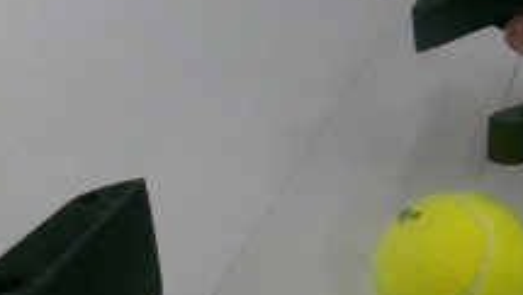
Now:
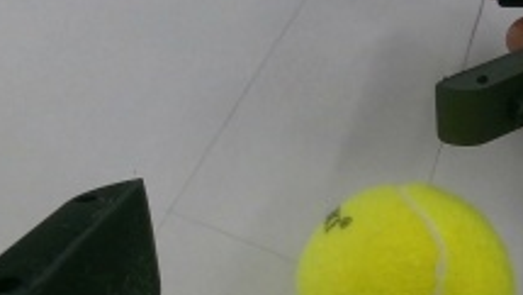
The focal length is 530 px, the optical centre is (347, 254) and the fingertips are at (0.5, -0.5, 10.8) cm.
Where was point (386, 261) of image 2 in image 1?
[448, 241]
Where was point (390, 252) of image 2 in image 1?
[451, 234]
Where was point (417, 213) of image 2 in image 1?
[470, 209]
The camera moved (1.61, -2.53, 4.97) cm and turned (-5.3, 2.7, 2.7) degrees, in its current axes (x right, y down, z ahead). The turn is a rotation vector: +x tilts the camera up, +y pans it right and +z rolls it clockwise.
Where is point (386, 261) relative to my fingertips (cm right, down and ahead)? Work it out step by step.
Match in image 1: (448, 241)
Lens distortion: small
Corrected for the turn = (448, 241) rotated by (5.3, -2.7, -2.7) degrees = (421, 188)
Disparity in y = 188 − 261 = -73 px
Pixels from centre = 188 − 254 = -66 px
Depth = (focal length × move down − pixels from centre × move ahead) ÷ disparity = (530 × (-2.53) − (-66) × 4.97) ÷ (-73) = (-1340.9 − (-328.02)) ÷ (-73) = -1012.88 ÷ (-73) = 13.9 cm
Right of the camera = (x − centre x) × depth ÷ focal length = (386 − 347) × 13.9 ÷ 530 = 1.0 cm
Down from the camera = (y − centre y) × depth ÷ focal length = (261 − 254) × 13.9 ÷ 530 = 0.2 cm
From the fingertips = (right, down, depth) − fingertips = (1.0, 0.2, 13.9) − (0.5, -0.5, 10.8) = (0.5, 0.7, 3.1) cm
Between the fingers? no
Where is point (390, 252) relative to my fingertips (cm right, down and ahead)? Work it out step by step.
Match in image 1: (451, 234)
Lens distortion: small
Corrected for the turn = (451, 234) rotated by (5.3, -2.7, -2.7) degrees = (424, 181)
Disparity in y = 181 − 252 = -71 px
Pixels from centre = 181 − 254 = -73 px
Depth = (focal length × move down − pixels from centre × move ahead) ÷ disparity = (530 × (-2.53) − (-73) × 4.97) ÷ (-71) = (-1340.9 − (-362.81)) ÷ (-71) = -978.09 ÷ (-71) = 13.8 cm
Right of the camera = (x − centre x) × depth ÷ focal length = (390 − 347) × 13.8 ÷ 530 = 1.1 cm
Down from the camera = (y − centre y) × depth ÷ focal length = (252 − 254) × 13.8 ÷ 530 = -0.1 cm
From the fingertips = (right, down, depth) − fingertips = (1.1, -0.1, 13.8) − (0.5, -0.5, 10.8) = (0.6, 0.4, 3.0) cm
Between the fingers? no
